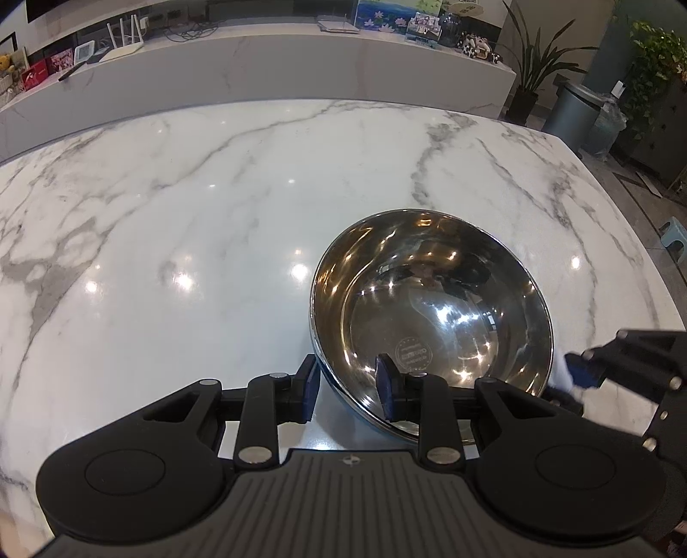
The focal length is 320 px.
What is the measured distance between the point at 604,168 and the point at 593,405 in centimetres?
209.5

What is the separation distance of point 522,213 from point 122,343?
39.5 centimetres

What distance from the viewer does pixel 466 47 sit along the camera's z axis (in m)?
1.121

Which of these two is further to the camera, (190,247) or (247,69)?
(247,69)

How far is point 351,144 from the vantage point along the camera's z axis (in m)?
0.332

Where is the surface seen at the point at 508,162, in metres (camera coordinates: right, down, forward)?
(0.217, -0.170, 0.378)

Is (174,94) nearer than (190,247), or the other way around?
(190,247)

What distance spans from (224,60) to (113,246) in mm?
1162

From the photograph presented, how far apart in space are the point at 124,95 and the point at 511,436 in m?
1.542

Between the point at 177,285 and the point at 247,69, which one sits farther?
the point at 247,69

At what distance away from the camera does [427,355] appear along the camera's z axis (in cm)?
17.7

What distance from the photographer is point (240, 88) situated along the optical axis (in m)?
1.078

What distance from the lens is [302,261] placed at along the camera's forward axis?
0.776 feet

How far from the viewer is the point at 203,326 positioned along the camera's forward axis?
19.7 centimetres

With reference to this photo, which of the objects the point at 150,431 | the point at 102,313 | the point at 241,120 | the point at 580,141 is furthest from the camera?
the point at 580,141

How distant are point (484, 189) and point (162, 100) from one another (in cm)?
133.1

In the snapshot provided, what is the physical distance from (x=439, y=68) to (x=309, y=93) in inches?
22.99

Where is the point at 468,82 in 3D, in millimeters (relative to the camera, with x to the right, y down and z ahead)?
(551, -942, 1195)

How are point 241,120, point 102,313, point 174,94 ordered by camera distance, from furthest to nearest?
point 174,94, point 241,120, point 102,313

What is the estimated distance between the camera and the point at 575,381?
0.152m

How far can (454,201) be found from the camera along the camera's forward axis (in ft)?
0.997

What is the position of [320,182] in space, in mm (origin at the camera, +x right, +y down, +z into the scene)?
(-27, -97, 289)

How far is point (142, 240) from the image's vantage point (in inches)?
8.89
